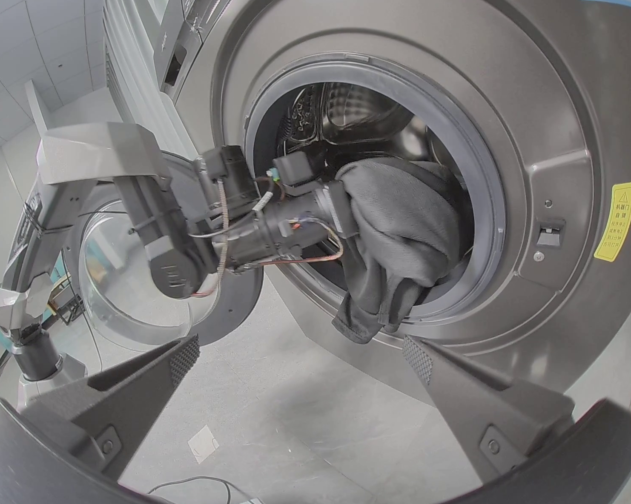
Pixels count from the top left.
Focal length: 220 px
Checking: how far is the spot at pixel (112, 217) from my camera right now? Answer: ~29.7 centimeters
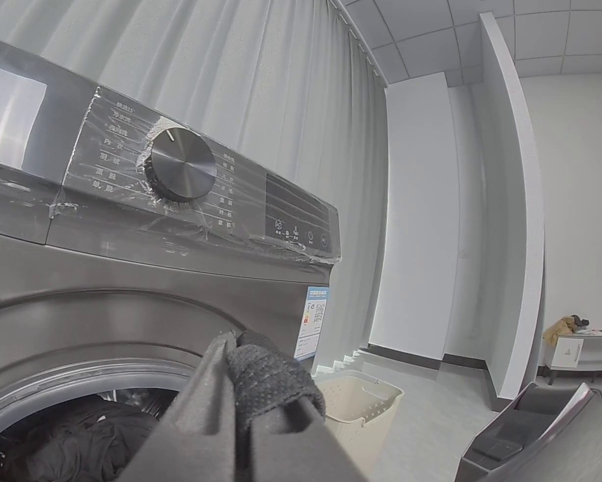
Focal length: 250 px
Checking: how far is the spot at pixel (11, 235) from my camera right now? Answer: ~8.7 centimeters
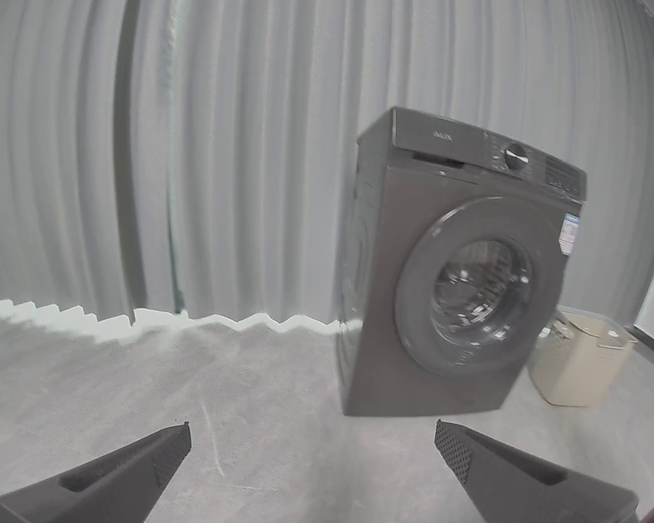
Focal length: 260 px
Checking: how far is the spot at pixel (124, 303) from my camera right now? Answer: ~89.8 centimeters
